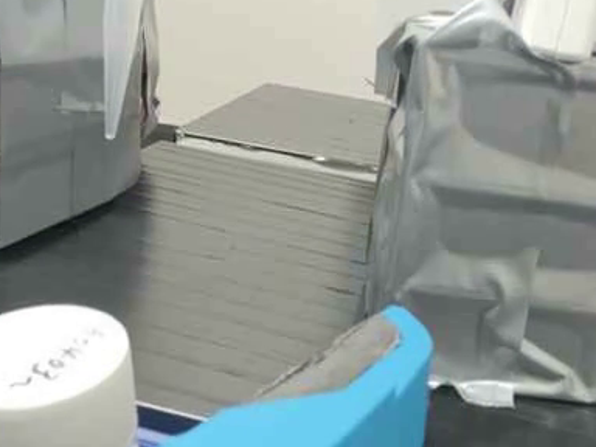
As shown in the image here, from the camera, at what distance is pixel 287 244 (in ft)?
1.075

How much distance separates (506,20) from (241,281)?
0.154 metres

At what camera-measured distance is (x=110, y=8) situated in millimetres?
227

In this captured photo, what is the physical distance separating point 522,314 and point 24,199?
200 millimetres

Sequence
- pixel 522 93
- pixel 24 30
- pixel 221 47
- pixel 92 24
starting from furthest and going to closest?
pixel 221 47 > pixel 92 24 > pixel 24 30 > pixel 522 93

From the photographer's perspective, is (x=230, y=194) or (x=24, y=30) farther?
(x=230, y=194)

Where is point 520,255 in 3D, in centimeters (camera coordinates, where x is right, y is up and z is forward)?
(7.0, -1.0, 20.9)

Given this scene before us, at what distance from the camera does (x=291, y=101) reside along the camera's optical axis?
641 mm

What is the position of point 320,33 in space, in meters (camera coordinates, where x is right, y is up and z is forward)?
(0.034, 0.280, 1.009)

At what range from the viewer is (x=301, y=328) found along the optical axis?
0.839 feet

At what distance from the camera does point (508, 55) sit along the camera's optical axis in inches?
7.35

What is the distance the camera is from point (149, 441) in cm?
19.9

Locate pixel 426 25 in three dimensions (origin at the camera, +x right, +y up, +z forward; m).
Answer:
(0.040, 0.062, 0.212)

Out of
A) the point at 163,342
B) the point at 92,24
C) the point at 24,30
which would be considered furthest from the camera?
the point at 92,24

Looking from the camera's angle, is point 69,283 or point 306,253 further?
point 306,253

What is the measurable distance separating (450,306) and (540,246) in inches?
1.36

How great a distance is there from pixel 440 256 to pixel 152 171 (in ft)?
0.777

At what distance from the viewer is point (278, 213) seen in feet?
1.201

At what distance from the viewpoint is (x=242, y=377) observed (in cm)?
22.3

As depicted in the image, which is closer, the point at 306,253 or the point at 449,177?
the point at 449,177

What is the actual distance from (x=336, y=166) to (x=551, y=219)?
0.266m

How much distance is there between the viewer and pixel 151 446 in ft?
0.649

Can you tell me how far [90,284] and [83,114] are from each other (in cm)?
7.9
